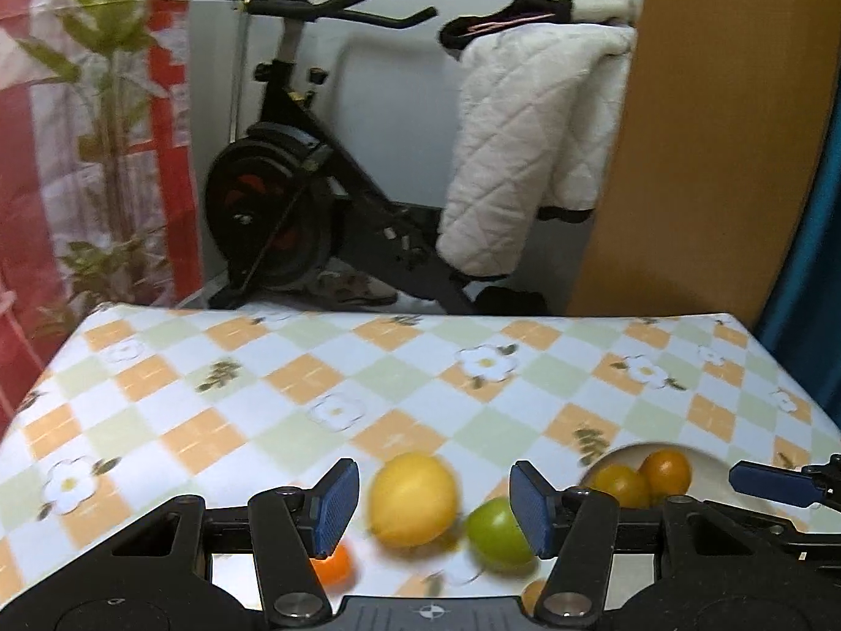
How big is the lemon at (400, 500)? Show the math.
Real size ~ 5.5 cm
Edges: (368, 500), (459, 500)
Size in pixels = 459 - 368 = 91 px
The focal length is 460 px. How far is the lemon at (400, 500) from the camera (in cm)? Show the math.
Depth = focal length * real size / size in pixels = 460 * 5.5 / 91 = 27.8 cm
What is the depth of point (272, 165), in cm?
105.8
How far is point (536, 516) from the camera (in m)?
0.116
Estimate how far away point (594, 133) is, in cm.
71.2
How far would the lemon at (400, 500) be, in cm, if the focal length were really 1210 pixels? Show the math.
Depth = focal length * real size / size in pixels = 1210 * 5.5 / 91 = 73.1 cm
